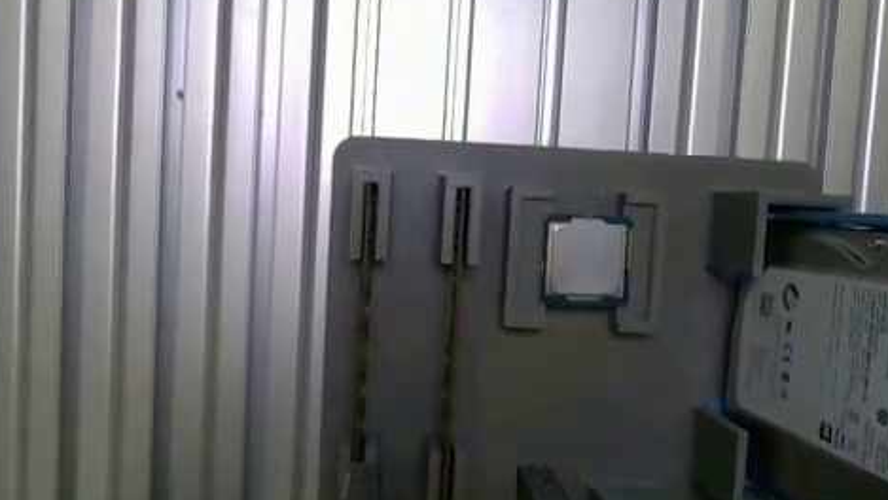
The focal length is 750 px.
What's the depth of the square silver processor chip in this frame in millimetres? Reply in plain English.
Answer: Depth: 302 mm.
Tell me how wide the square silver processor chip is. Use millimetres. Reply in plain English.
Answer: That'd be about 33 mm.
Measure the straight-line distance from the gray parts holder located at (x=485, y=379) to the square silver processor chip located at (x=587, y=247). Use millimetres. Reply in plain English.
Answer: Around 70 mm, point to point.
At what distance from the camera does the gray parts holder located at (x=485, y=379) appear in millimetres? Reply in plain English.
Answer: Roughly 315 mm.
